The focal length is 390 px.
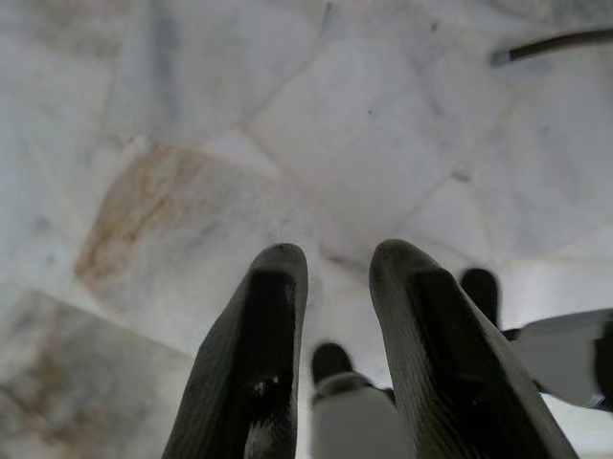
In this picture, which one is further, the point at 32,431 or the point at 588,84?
the point at 588,84

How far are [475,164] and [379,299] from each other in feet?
2.233

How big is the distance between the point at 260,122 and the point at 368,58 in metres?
0.234

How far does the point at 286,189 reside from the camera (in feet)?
2.249

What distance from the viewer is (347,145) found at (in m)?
0.697

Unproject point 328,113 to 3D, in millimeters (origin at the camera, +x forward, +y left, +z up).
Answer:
(702, -33, 214)

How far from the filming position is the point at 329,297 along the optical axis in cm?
67.2

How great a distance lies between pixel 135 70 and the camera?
27.93 inches

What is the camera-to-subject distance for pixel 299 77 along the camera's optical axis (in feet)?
2.319

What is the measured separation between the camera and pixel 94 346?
2.148ft

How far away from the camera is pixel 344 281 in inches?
26.56

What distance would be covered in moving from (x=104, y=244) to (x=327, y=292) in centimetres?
39.4

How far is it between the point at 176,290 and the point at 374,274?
2.051 feet

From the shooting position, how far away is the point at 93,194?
68.2 cm

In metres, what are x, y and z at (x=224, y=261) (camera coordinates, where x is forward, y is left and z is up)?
(0.672, 0.147, -0.052)

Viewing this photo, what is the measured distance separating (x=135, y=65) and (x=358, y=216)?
49.5 cm

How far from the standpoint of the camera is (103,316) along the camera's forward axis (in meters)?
0.660

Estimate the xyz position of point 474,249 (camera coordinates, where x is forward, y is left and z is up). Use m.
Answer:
(0.681, -0.289, -0.030)

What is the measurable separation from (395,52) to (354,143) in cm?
19.3
